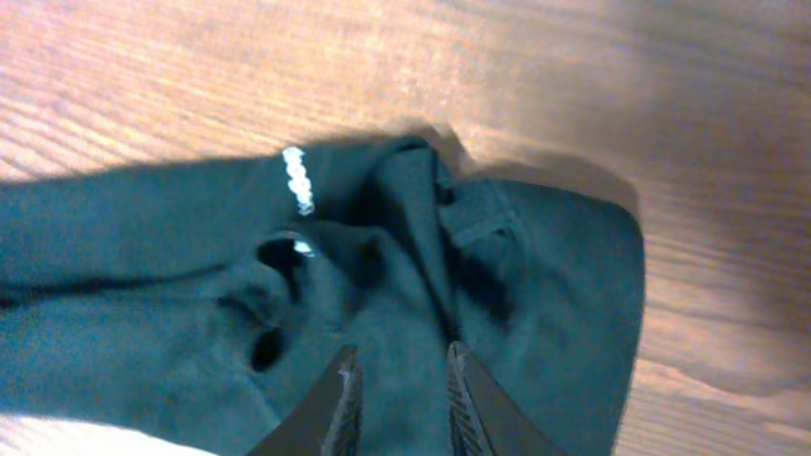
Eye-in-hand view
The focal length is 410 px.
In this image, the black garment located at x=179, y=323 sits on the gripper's left.
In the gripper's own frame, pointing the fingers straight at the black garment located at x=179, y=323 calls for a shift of 14.6 centimeters left and 9.7 centimeters down.
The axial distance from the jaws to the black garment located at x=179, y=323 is 14.3 centimeters.
